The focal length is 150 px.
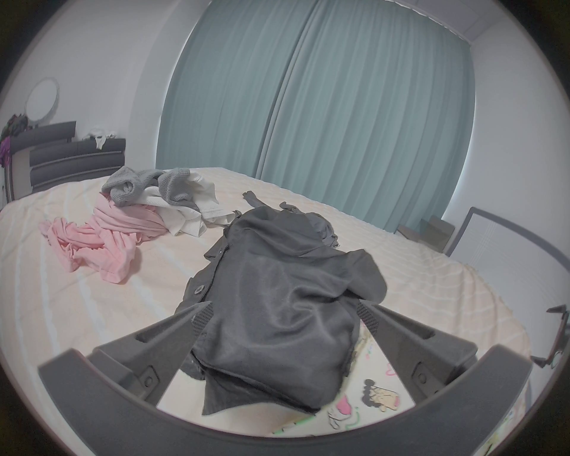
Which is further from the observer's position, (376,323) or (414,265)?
(414,265)

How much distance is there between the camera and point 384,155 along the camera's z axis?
3.323ft

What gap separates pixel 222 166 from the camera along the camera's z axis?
1434 mm

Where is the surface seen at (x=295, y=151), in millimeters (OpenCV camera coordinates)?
(93, -639, 1202)

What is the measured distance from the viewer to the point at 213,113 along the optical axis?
4.089ft

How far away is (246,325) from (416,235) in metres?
1.530

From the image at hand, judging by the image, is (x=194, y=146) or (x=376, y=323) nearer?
(x=376, y=323)

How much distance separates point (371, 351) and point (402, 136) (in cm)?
142.9

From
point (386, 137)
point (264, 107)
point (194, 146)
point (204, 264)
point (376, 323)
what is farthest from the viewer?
point (194, 146)

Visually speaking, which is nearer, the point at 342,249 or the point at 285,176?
the point at 342,249

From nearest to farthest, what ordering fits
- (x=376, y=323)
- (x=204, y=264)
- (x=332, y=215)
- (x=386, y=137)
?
(x=376, y=323), (x=204, y=264), (x=332, y=215), (x=386, y=137)

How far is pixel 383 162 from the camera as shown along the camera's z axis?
1035 millimetres

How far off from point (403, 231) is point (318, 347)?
4.753 feet

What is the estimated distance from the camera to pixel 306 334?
108 mm

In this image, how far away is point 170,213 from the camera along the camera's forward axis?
0.263 m

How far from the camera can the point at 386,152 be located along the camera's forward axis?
3.280ft

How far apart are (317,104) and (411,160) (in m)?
0.880

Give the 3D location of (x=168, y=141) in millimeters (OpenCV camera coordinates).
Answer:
(-1444, -1086, 1469)

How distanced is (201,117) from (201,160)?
475 mm

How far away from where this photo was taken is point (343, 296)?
0.176 meters

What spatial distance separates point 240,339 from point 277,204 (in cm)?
58.2

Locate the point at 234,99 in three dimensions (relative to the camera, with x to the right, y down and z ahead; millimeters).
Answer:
(-476, -1217, 1151)

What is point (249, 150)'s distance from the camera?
4.227 ft
